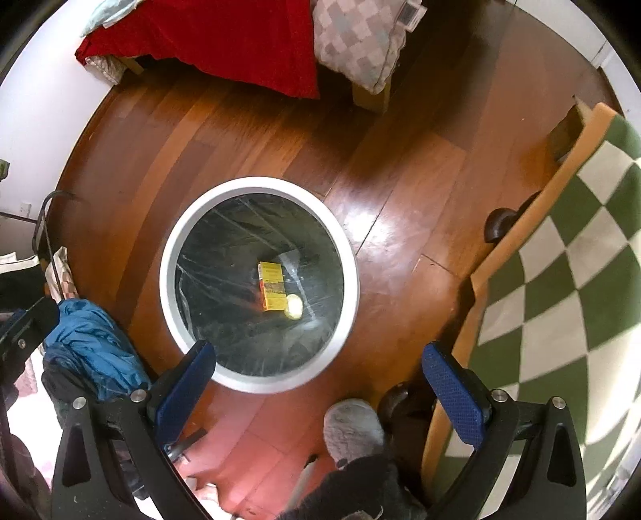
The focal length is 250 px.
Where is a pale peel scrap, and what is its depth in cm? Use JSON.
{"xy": [293, 307], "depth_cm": 47.3}
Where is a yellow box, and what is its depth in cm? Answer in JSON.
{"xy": [271, 284], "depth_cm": 46.6}
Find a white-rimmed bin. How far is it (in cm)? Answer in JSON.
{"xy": [168, 255], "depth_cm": 26.1}
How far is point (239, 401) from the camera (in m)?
0.509
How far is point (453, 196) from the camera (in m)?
0.464
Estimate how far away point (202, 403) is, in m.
0.524
